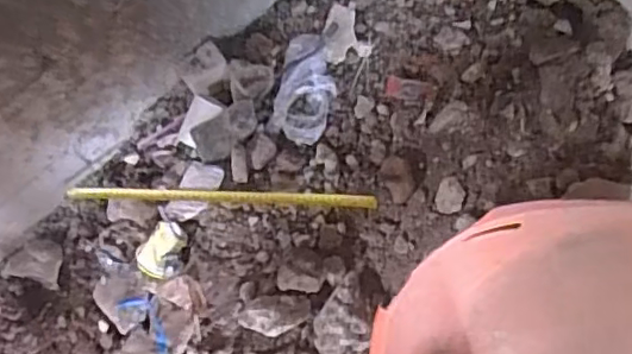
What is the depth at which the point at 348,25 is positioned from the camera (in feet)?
3.617

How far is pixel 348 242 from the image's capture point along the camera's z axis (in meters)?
1.090

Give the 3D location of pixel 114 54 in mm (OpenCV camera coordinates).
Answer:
(-265, -162, 912)

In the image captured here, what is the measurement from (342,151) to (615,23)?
0.459m

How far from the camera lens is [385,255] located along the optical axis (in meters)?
1.084

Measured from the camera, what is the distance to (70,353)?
42.09 inches

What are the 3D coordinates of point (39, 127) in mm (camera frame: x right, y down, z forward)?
(-363, -65, 907)

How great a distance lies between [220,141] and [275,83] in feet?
0.406

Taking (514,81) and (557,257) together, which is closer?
(557,257)

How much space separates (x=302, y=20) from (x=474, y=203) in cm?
40.1

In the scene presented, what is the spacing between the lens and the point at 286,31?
3.689ft

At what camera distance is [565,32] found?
1.053 meters

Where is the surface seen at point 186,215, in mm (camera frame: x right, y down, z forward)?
(-196, 58, 1042)

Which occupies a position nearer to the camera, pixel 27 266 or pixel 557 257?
pixel 557 257

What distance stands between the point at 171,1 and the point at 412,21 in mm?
405

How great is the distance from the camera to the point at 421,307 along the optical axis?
1008 millimetres

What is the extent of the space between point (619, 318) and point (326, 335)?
409 millimetres

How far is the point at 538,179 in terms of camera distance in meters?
1.020

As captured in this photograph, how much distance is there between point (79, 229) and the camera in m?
1.095

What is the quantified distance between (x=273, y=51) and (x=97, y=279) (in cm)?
45.8
